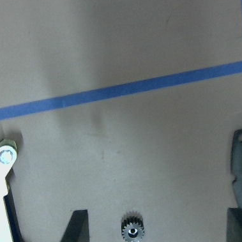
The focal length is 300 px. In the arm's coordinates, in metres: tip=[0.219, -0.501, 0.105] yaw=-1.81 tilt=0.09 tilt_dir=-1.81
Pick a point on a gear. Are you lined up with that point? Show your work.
Gear: at (133, 228)
Going straight down, the gripper lands at: (137, 164)
Offset right in the image: about -0.005 m
Offset up in the image: about -0.060 m
Image right, in the arm's axes = (cos(yaw), sin(yaw)) = (cos(-1.81), sin(-1.81)) = (-0.237, -0.972)
Image up, in the arm's axes = (-sin(yaw), cos(yaw)) = (0.972, -0.237)
Move = offset right * image right + offset up * image up = -0.005 * (-0.237, -0.972) + (-0.060) * (0.972, -0.237) = (-0.057, 0.019) m
New position = tip + move = (0.219, -0.501) + (-0.057, 0.019) = (0.162, -0.482) m
Length of the move = sqrt((-0.057)^2 + 0.019^2) = 0.060 m
Lined up (within 0.02 m)? 0.060 >= 0.02, so no
